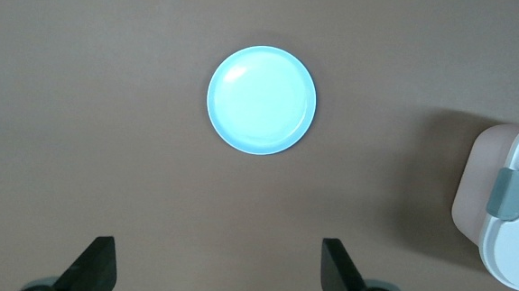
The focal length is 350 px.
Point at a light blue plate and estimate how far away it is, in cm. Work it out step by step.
Location: (262, 90)
Edges: (207, 100), (315, 100)
Size in the image = 315 − 207 = 108 px
Real size ≈ 18.5 cm
Depth = focal length × real size ÷ size in the image = 350 × 18.5 ÷ 108 = 60.0 cm
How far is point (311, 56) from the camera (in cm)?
60.3
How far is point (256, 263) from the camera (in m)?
0.643
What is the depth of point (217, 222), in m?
0.643
